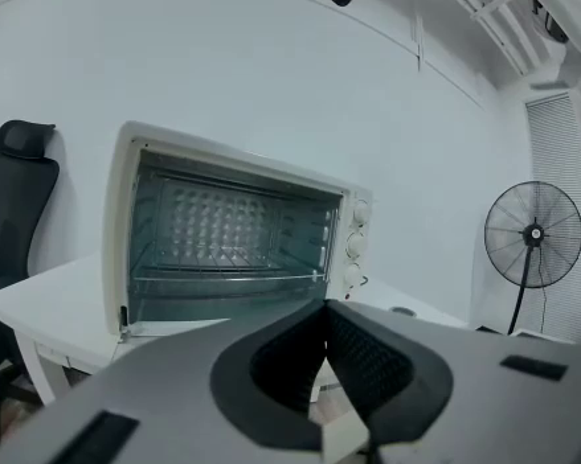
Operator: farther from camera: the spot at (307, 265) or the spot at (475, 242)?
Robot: spot at (475, 242)
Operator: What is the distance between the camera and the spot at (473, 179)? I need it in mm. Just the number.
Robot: 1147
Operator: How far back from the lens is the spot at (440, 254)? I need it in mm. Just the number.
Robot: 1106
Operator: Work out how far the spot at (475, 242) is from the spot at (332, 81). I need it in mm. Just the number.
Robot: 1639
